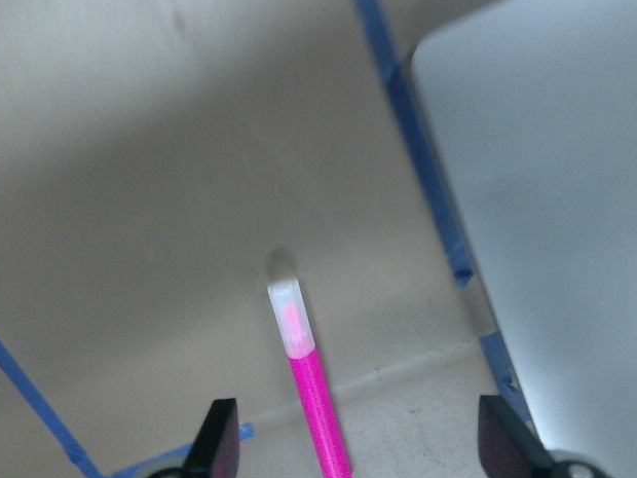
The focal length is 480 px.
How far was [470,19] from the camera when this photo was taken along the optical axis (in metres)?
0.191

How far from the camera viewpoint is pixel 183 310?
9.63 inches

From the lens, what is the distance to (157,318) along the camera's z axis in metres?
0.246

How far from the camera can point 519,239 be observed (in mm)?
217

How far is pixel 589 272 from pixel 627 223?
0.089ft

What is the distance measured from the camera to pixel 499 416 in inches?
5.20

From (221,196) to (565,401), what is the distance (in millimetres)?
203

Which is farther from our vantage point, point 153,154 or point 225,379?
point 225,379

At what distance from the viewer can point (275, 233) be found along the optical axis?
0.754 ft

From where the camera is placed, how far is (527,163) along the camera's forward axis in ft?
0.678

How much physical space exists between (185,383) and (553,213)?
0.670 feet

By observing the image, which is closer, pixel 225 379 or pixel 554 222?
pixel 554 222

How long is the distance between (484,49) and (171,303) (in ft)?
0.613

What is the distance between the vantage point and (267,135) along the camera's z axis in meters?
0.215

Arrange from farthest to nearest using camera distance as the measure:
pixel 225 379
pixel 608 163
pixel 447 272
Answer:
1. pixel 225 379
2. pixel 447 272
3. pixel 608 163

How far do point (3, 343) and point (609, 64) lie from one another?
12.57 inches

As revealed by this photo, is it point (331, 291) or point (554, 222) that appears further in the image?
point (331, 291)

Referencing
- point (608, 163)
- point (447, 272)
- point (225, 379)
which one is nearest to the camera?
point (608, 163)

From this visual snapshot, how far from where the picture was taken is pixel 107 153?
0.722 ft

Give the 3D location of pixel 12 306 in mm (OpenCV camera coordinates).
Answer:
(-159, 35, 247)

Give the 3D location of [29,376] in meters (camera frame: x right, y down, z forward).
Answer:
(-0.159, 0.076, 0.260)

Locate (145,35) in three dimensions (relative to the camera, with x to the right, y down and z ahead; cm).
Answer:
(-7.4, -8.7, 20.4)

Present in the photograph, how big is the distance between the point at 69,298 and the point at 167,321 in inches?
2.02
